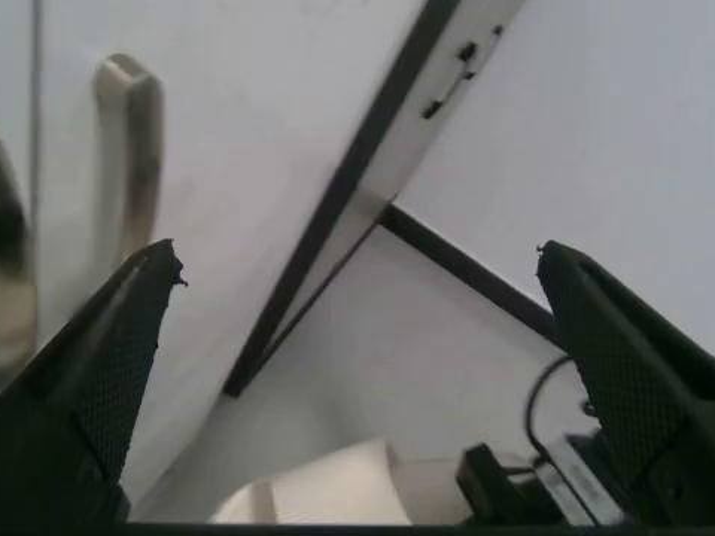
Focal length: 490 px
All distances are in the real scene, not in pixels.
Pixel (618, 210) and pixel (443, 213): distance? 30.8 cm
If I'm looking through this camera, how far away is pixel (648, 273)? 92.2 cm
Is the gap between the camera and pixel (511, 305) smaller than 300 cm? Yes
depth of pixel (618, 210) 88.6 cm
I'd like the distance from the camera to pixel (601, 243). 92.2 cm
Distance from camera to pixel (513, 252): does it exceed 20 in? Yes
